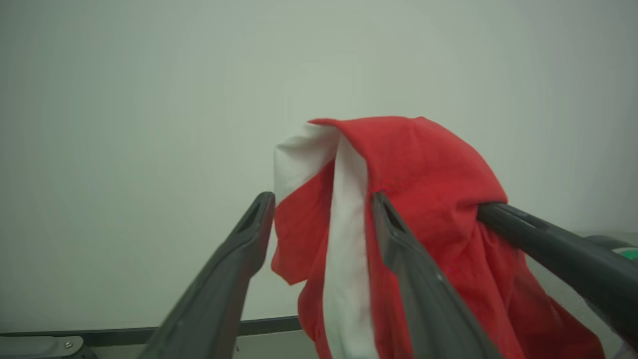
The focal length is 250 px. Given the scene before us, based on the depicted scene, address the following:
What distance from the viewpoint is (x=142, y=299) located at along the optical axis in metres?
0.501

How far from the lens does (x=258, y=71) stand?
1.350 feet

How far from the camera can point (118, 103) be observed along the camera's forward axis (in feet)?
1.243

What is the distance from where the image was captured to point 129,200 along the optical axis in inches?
16.97

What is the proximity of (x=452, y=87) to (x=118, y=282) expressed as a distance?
80.5cm

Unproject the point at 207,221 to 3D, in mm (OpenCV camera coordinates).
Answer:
(-221, 84, 479)

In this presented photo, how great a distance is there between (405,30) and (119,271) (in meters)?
0.726

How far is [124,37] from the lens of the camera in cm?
35.3

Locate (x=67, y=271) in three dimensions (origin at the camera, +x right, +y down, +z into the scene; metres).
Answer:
(-0.497, 0.180, 0.443)

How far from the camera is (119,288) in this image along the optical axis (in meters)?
0.481

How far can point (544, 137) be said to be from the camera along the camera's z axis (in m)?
0.595

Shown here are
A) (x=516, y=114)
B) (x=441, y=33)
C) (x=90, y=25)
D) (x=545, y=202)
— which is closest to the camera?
(x=90, y=25)

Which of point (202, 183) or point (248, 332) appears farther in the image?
point (248, 332)

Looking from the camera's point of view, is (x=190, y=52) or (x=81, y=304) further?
(x=81, y=304)

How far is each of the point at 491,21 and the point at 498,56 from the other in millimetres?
70

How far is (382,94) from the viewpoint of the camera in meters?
0.471

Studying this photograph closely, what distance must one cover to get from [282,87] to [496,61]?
45.1 centimetres

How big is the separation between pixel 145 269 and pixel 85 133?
11.04 inches

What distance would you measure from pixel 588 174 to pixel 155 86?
44.97 inches

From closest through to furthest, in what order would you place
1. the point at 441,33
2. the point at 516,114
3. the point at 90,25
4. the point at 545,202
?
the point at 90,25 → the point at 441,33 → the point at 516,114 → the point at 545,202

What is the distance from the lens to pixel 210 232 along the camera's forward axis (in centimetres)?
48.8

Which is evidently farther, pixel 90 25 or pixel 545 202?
pixel 545 202

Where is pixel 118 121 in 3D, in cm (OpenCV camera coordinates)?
(-32.5, -9.5, 38.7)
